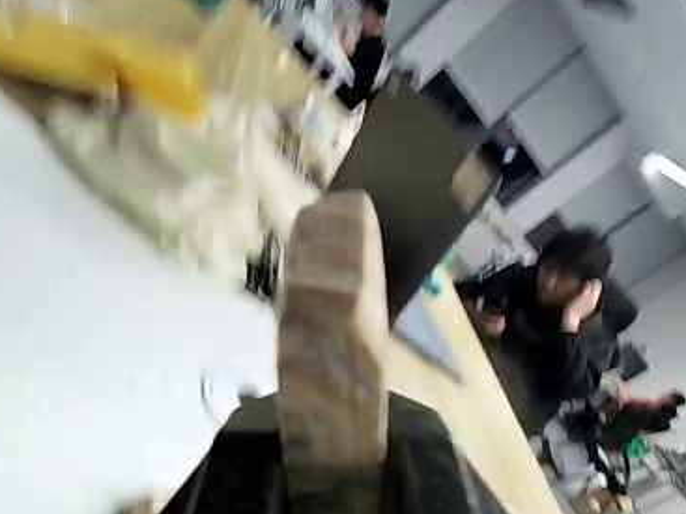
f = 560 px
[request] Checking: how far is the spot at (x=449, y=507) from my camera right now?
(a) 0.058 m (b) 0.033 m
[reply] (a)
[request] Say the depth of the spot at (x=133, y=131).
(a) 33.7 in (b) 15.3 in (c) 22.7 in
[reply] (b)
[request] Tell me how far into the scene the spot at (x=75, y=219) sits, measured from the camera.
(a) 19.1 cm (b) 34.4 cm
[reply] (b)
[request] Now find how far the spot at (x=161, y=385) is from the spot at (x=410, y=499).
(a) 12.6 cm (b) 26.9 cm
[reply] (b)
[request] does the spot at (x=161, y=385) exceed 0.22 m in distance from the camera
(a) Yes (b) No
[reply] (a)
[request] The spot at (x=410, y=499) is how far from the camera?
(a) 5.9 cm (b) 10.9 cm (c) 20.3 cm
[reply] (a)
